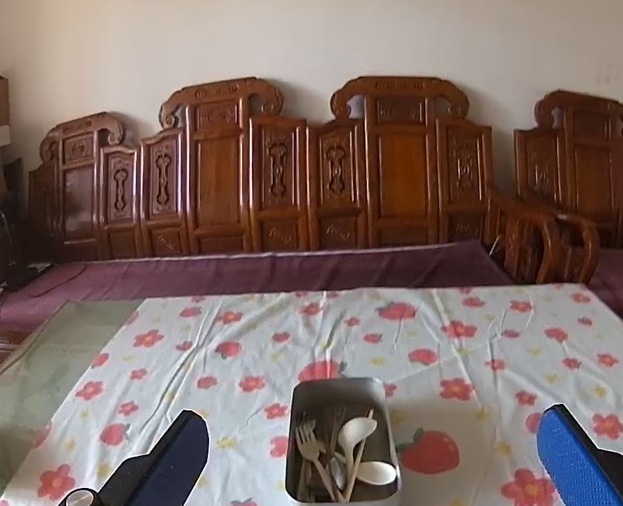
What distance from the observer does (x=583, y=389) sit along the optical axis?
51.3cm

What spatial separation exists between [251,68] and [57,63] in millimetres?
1016

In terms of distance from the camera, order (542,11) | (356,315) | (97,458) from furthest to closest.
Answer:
1. (542,11)
2. (356,315)
3. (97,458)

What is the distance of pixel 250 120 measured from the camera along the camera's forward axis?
59.90 inches

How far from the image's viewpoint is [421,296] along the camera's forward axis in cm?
86.8

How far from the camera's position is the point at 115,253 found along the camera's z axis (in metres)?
1.648

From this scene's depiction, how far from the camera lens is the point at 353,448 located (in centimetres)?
45.0

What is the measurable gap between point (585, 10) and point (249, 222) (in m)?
1.674

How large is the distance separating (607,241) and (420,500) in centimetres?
151.3

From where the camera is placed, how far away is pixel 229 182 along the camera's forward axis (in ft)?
5.132

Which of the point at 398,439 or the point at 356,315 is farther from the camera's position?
the point at 356,315

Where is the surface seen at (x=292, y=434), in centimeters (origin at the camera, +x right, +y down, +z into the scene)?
(-2.8, 21.6, 46.1)

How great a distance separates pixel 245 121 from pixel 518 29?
114.4 cm

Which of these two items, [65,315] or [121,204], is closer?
[65,315]

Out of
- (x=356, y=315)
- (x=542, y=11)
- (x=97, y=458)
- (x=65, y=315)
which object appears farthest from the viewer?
(x=542, y=11)

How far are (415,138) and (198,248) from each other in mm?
935

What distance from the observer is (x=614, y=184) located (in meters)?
1.356

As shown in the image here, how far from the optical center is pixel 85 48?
5.016 ft

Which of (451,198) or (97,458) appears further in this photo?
(451,198)

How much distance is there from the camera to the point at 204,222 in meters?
1.592

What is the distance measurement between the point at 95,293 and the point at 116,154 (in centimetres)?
64.4

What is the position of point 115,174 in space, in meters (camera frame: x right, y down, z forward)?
(-0.858, -0.354, 1.624)

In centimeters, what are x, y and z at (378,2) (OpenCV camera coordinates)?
(22.0, -98.4, 137.4)
